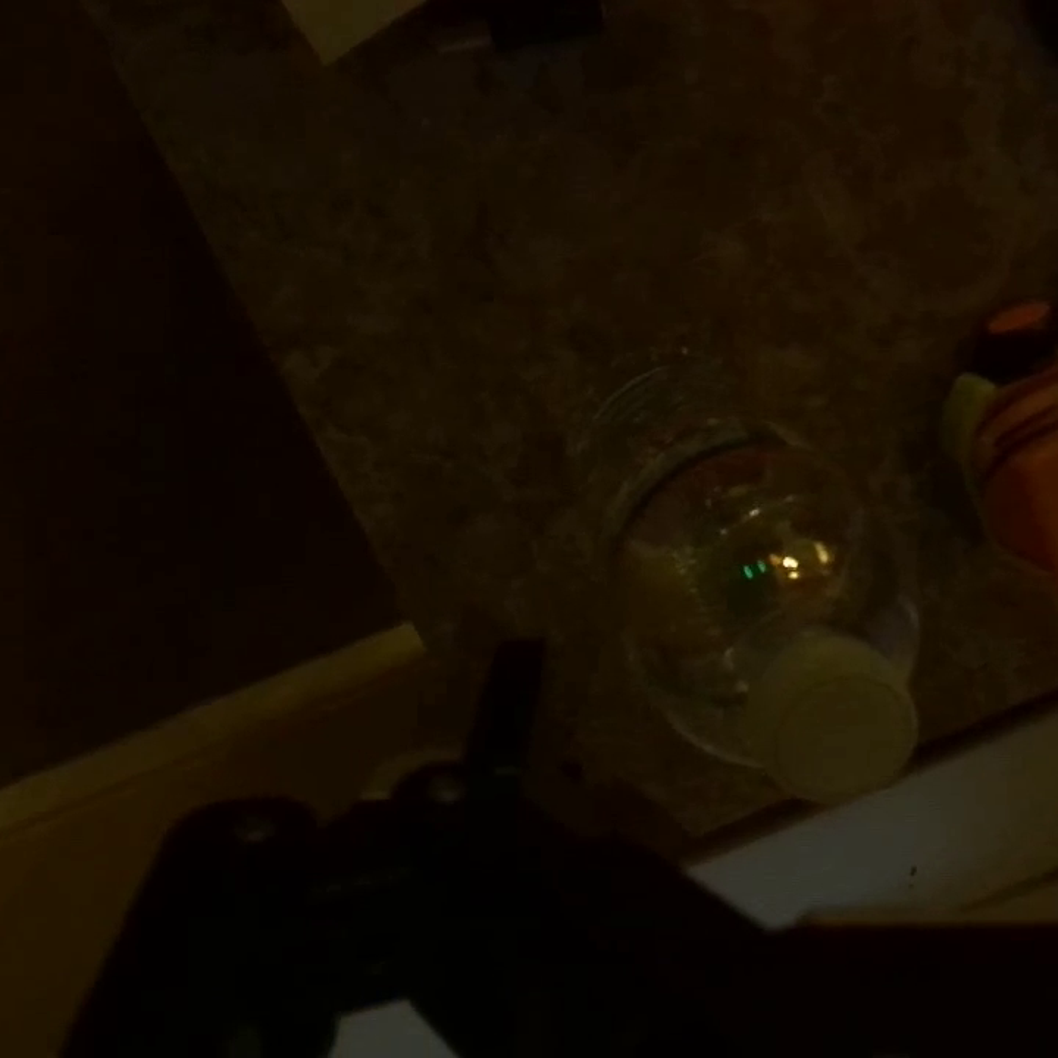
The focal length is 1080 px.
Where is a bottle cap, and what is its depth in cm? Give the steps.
Location: (828, 714)
Edge pixels: (772, 660), (891, 780)
Size in pixels = sqrt((891 - 772)^2 + (780 - 660)^2) = 169 px
Physical size: about 2.8 cm
Distance from the camera = focal length * physical size / size in pixels = 1080 * 2.8 / 169 = 17.9 cm
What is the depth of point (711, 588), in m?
0.210
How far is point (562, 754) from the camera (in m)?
0.395
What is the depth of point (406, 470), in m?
0.345
